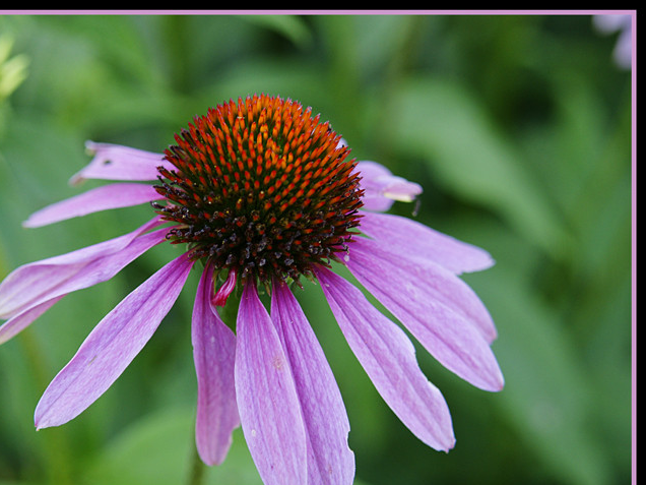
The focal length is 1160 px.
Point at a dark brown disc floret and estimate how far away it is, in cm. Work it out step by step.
Location: (261, 189)
Opposite edges: (162, 167), (359, 214)
Span in the image = sqrt((359 - 162)^2 + (214 - 167)^2) = 203 px
Real span: about 3.6 cm
Depth = focal length * real span / span in the image = 1160 * 3.6 / 203 = 20.6 cm
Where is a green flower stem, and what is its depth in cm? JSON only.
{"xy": [1, 270], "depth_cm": 24.5}
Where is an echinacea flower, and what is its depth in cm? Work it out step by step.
Location: (267, 246)
Opposite edges: (31, 218), (495, 364)
Span in the image = sqrt((495 - 31)^2 + (364 - 218)^2) = 486 px
Real span: about 8.4 cm
Depth = focal length * real span / span in the image = 1160 * 8.4 / 486 = 20.0 cm
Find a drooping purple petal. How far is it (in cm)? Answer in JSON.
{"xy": [316, 407], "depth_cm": 19.0}
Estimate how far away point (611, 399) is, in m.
0.346
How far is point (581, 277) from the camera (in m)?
0.359
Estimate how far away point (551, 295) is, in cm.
36.7
